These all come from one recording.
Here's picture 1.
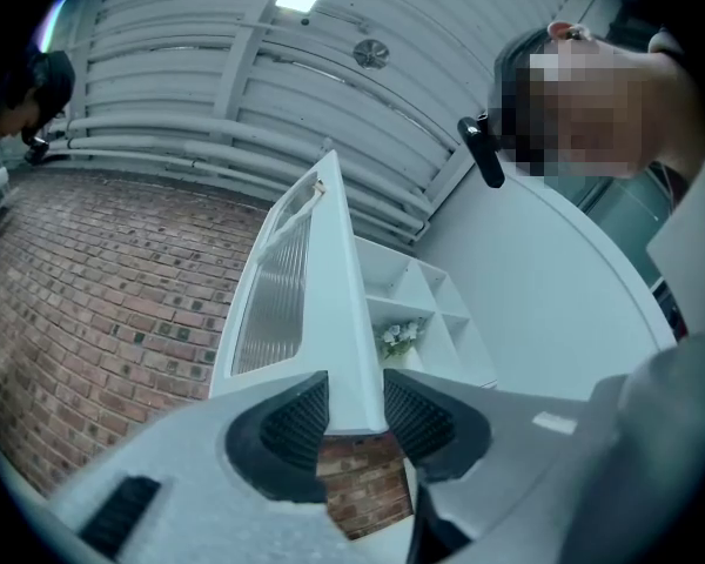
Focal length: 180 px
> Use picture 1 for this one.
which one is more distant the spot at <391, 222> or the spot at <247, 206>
The spot at <391, 222>
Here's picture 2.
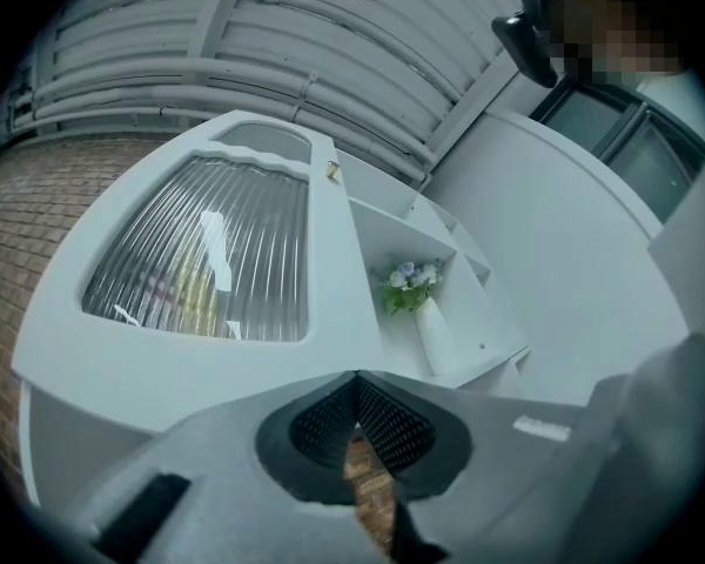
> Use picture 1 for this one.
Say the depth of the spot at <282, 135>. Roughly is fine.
85 cm
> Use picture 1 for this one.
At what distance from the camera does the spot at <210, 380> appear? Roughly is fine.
42 cm
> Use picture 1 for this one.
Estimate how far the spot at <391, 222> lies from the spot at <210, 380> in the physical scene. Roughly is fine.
153 cm
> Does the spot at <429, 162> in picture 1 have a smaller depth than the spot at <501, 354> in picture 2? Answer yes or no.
No
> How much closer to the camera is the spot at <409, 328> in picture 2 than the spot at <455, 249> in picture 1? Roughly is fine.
81 cm
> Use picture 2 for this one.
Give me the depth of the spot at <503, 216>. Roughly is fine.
84 cm
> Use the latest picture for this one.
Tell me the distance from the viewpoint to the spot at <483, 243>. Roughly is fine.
94 cm
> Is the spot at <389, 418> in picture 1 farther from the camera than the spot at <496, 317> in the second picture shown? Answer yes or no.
No
